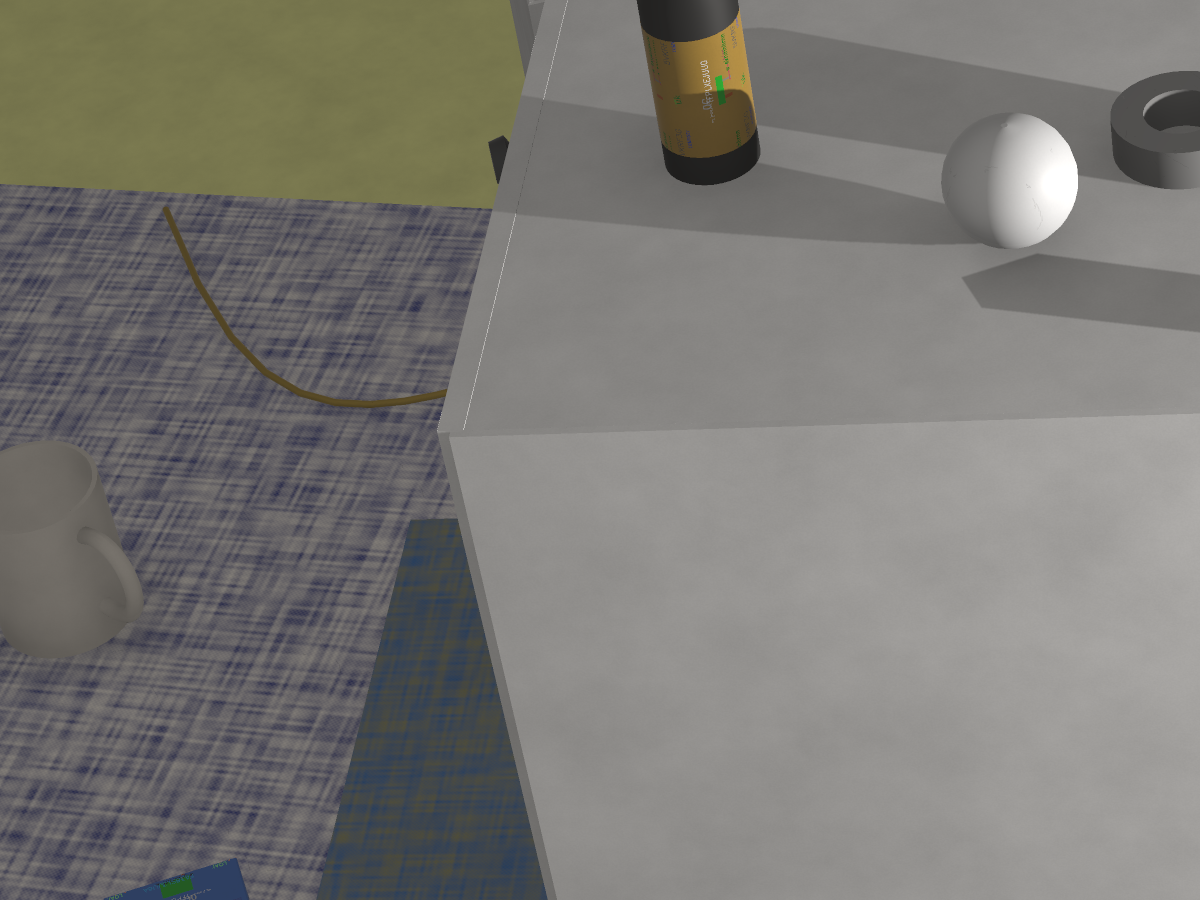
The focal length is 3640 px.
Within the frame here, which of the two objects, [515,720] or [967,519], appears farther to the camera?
[515,720]

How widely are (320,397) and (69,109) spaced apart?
1.631 metres

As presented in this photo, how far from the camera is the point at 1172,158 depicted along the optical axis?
153.2 centimetres

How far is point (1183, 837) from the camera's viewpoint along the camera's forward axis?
1.588m

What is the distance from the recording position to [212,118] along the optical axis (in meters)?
3.748

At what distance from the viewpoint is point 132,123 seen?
3.763 meters

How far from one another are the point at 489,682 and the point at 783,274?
1.814ft

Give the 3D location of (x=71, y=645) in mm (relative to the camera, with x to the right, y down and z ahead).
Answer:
(-305, 113, 2102)

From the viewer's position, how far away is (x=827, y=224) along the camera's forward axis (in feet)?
5.120

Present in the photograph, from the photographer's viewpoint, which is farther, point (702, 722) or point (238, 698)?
point (238, 698)

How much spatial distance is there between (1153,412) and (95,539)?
79.9cm

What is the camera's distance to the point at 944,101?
1616 mm

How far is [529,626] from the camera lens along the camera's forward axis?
1.555 meters

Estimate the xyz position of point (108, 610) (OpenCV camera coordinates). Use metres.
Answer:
(-0.283, 0.092, 2.094)

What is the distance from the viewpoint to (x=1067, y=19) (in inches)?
64.97

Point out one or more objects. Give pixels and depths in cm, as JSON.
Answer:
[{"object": "mug", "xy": [60, 554], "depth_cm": 206.2}]

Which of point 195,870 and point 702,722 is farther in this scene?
point 195,870

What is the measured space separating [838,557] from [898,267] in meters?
0.127
